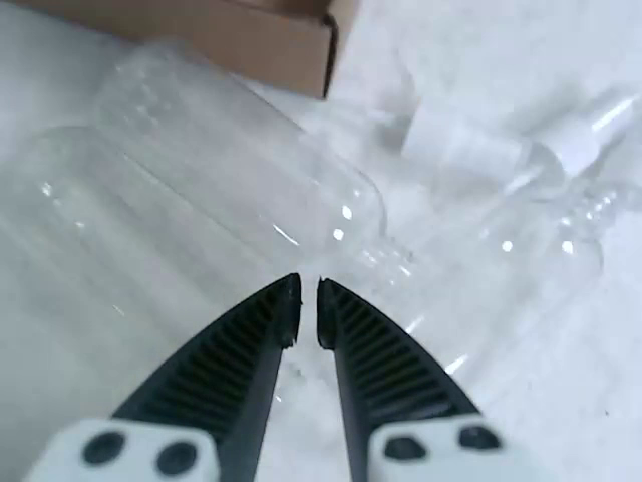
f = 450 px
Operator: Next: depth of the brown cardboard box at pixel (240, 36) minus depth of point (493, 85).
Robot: -3.7 cm
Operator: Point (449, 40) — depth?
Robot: 19.4 cm
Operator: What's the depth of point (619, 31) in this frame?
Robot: 20.0 cm
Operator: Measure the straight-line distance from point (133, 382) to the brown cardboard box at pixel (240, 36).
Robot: 12.8 cm
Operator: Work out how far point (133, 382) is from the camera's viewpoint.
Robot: 16.6 cm
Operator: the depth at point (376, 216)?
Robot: 18.1 cm
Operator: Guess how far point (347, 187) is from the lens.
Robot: 18.1 cm
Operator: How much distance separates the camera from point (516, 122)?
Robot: 19.0 cm
